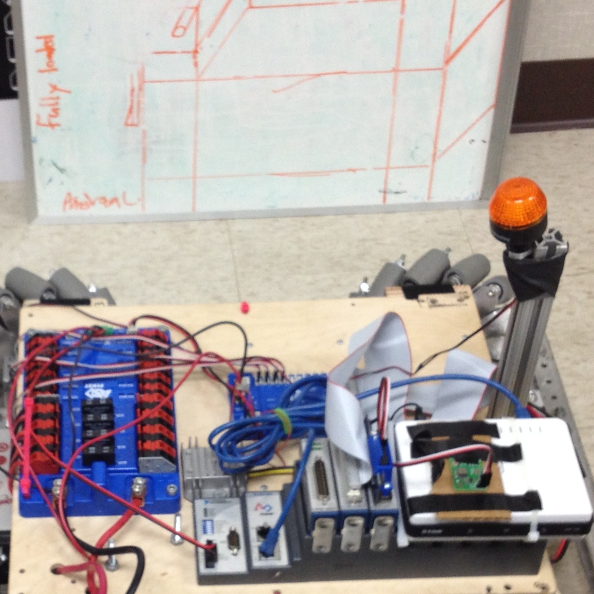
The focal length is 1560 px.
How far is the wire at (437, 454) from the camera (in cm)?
125.6
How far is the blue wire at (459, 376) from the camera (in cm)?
134.1
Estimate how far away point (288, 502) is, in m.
1.276
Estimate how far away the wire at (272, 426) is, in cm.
136.5
